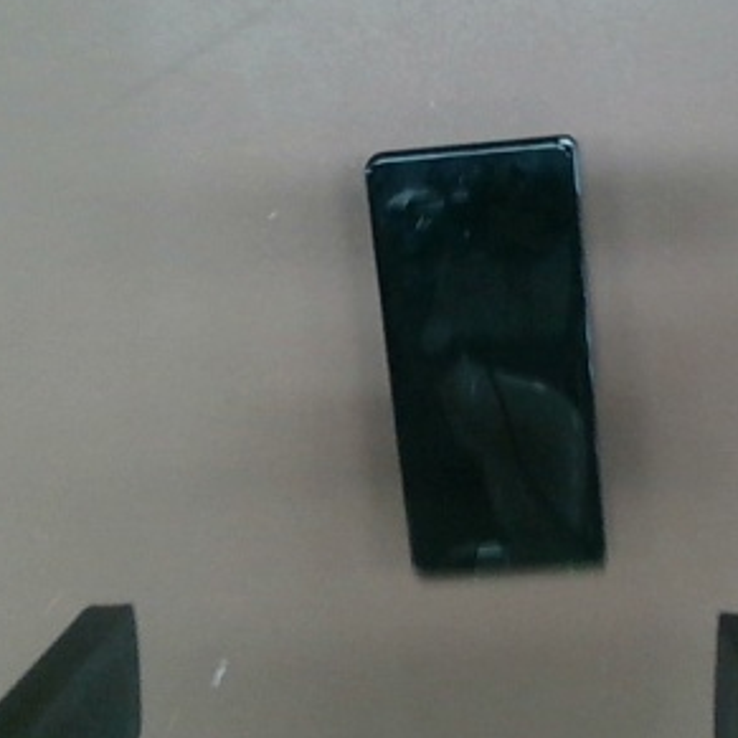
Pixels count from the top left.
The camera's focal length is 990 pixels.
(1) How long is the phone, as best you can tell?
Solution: roughly 15.4 cm
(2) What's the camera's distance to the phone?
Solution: roughly 33.1 cm
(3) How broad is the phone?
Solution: roughly 7.1 cm
